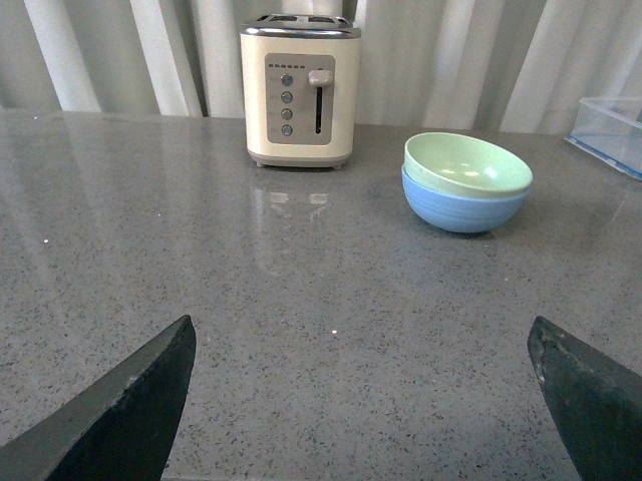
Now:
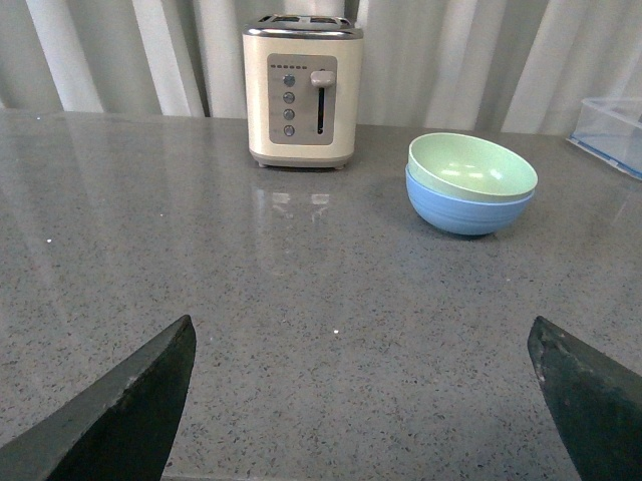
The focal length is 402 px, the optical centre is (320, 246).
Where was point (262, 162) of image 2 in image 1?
[260, 162]
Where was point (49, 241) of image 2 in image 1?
[46, 241]
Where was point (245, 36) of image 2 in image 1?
[242, 36]
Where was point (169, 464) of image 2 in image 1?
[166, 466]
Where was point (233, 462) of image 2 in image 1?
[230, 463]
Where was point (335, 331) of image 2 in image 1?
[333, 331]
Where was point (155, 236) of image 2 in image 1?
[153, 237]
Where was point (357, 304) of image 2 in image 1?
[355, 304]
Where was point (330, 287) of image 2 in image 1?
[328, 287]
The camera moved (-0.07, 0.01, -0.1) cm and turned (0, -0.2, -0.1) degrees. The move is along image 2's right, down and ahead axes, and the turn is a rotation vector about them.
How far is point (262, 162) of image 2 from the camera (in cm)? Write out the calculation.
Match in image 1: (260, 162)
Lens distortion: small
Corrected for the turn = (260, 162) rotated by (0, 0.2, 0.1) degrees = (262, 162)
Shift in x = 262 - 262 = 0 px, too small to triangulate
Depth ≈ 55.9 cm
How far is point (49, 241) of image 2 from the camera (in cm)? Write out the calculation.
Match in image 1: (46, 241)
Lens distortion: small
Corrected for the turn = (46, 241) rotated by (0, 0.2, 0.1) degrees = (48, 241)
Shift in x = 48 - 49 = -1 px, too small to triangulate
Depth ≈ 39.9 cm
